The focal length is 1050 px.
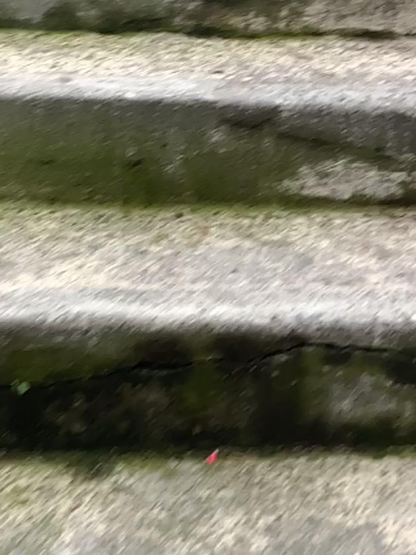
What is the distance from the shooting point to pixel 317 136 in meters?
1.41

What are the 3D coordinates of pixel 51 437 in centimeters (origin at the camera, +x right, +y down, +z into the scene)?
(-17, 18, 118)

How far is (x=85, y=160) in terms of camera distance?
4.48ft

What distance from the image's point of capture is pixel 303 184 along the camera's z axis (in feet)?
4.62

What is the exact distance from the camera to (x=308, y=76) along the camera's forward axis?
146 centimetres

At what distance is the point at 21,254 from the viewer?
1.23m

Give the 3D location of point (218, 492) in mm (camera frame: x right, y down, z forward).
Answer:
(11, 227, 1150)

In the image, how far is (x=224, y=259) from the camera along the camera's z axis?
126 cm

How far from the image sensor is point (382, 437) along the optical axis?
1.24 metres

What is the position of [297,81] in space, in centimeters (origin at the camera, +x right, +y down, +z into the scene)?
(13, -27, 144)

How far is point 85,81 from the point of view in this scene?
136cm

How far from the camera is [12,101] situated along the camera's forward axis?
4.34 feet
